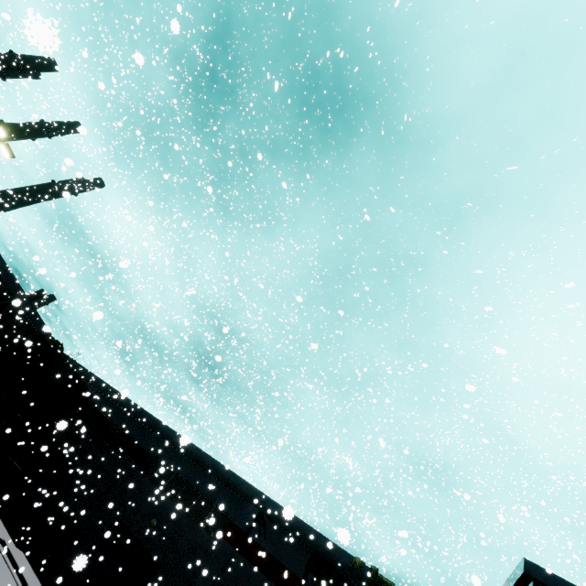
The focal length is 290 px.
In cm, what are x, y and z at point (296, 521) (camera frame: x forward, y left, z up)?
(1930, -21, -1505)

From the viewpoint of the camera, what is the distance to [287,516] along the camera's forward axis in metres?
3.08

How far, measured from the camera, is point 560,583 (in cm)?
1552

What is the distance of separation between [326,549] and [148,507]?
42.0ft

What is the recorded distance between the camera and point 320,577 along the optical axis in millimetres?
16938

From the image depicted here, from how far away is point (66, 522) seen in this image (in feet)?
67.4

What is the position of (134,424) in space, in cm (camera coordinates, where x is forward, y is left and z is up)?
(2730, 1480, -1224)

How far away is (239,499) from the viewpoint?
20953 mm

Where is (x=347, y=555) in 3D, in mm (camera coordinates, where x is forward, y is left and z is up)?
(17562, -3266, -15724)

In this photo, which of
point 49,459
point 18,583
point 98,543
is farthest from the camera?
point 49,459

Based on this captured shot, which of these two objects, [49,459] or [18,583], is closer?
[18,583]

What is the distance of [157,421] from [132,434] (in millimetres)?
2278

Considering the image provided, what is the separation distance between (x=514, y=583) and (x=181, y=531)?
67.0 feet

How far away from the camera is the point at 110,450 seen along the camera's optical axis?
2519cm

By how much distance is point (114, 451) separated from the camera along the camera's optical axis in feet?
82.2

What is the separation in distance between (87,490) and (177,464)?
21.9ft

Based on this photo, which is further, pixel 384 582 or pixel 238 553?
pixel 238 553

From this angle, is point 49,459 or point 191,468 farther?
point 49,459

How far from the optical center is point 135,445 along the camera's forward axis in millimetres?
25547

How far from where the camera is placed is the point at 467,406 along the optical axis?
5387 mm

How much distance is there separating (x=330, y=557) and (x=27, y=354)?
26861 mm

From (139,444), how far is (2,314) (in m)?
22.3

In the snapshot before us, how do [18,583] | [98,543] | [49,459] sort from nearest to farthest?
[18,583] → [98,543] → [49,459]
